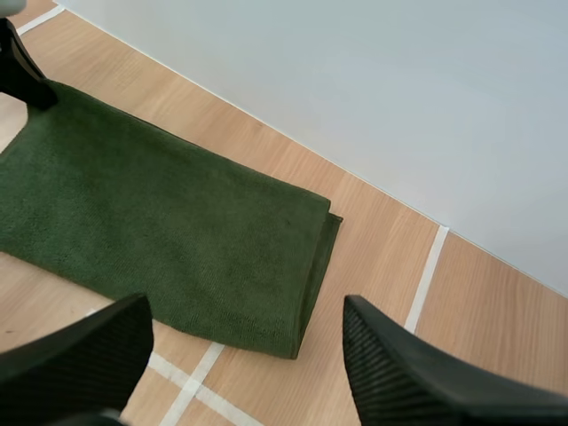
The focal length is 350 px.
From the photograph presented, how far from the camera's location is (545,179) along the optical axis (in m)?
0.32

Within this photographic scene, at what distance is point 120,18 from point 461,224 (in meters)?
0.51

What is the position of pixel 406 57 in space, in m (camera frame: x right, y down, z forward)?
(0.104, -0.139, 0.300)

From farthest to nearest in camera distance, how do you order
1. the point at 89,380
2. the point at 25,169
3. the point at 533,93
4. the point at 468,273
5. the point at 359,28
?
the point at 468,273
the point at 25,169
the point at 359,28
the point at 533,93
the point at 89,380

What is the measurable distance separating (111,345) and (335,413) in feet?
0.95

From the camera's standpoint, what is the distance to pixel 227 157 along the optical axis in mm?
425

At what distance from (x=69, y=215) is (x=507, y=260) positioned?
0.51m

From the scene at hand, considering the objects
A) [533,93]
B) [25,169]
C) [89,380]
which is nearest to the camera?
[89,380]

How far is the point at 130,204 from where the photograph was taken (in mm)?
360

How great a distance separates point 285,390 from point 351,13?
0.34 metres

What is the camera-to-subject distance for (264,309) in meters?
0.33

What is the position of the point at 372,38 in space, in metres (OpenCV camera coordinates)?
(0.075, -0.157, 0.302)

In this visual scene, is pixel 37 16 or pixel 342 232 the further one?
pixel 37 16

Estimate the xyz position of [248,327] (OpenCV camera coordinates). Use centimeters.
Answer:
(-3.7, 10.5, 32.2)

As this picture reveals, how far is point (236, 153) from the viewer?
430mm

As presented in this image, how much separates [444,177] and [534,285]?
19.4 centimetres

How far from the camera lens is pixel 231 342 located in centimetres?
31.8

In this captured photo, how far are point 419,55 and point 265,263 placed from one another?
242 mm

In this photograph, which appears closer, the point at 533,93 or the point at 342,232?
the point at 533,93

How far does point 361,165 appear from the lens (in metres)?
0.43

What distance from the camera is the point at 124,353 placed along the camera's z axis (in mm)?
96

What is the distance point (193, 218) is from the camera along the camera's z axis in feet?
1.22

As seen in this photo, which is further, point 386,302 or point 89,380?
point 386,302
